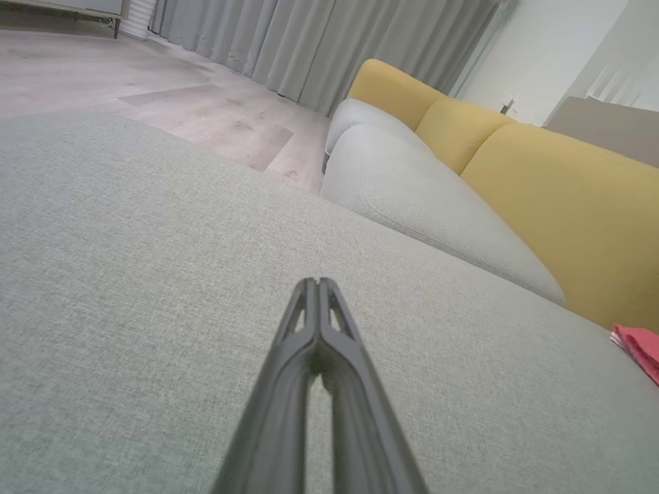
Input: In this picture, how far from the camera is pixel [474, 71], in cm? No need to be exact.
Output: around 293 centimeters
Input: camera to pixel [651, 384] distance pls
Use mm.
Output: around 430 millimeters
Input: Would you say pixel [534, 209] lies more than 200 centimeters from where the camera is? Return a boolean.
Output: false
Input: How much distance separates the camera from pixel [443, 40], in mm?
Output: around 3110 millimeters
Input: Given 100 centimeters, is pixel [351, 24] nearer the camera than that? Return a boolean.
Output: false
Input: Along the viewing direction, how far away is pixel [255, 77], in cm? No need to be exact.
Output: around 328 centimeters
